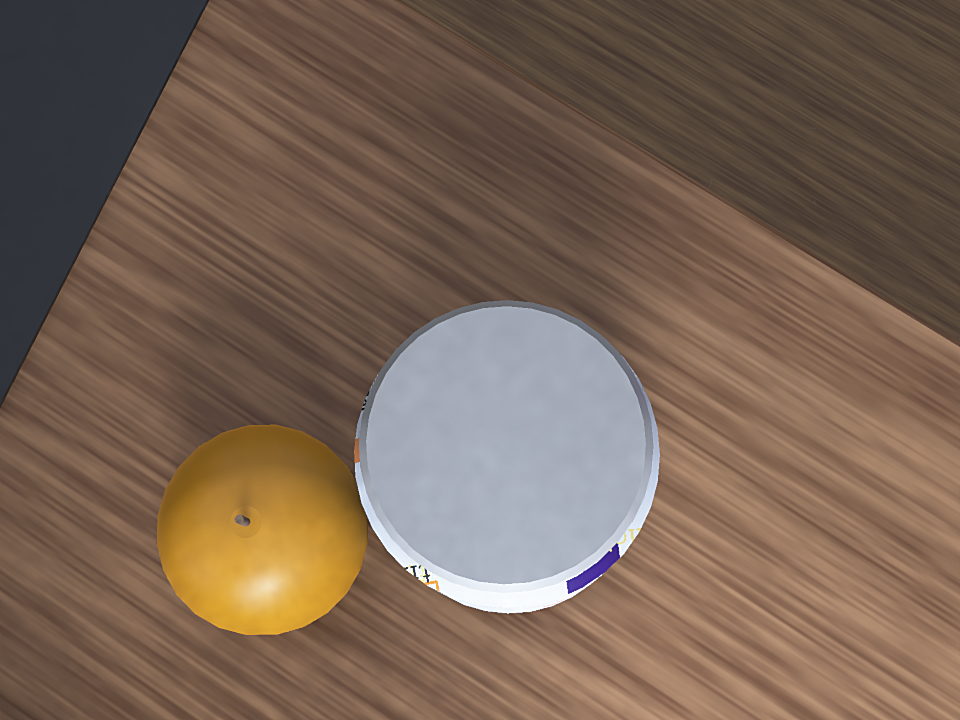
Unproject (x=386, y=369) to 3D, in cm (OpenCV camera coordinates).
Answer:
(-2.3, 0.2, 37.7)

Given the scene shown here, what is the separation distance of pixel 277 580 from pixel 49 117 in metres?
0.18

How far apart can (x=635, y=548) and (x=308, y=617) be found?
10.6 centimetres

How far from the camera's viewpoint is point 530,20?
1.27 m

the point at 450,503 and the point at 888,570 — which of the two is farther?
the point at 888,570

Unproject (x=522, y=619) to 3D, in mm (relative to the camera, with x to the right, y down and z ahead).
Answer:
(13, 81, 472)

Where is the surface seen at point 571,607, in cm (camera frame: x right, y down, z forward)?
(2.8, 7.7, 47.3)

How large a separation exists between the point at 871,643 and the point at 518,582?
155 mm

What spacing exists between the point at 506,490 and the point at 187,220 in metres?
0.18

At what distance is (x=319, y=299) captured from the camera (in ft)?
1.62

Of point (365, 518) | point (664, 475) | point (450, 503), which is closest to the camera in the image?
point (450, 503)

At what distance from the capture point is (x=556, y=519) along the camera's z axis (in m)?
0.37

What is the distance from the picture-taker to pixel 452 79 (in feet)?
1.66

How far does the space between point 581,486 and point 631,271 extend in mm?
138

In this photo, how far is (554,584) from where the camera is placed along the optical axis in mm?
367

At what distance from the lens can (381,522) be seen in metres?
0.37

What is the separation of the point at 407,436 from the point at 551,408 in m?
0.04

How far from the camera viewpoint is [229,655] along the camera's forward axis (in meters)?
0.47

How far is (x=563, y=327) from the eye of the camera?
14.82 inches

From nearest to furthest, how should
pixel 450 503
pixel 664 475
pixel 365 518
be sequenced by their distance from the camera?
pixel 450 503, pixel 365 518, pixel 664 475

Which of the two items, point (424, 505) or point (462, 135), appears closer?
point (424, 505)

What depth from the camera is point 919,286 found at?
1.22 metres
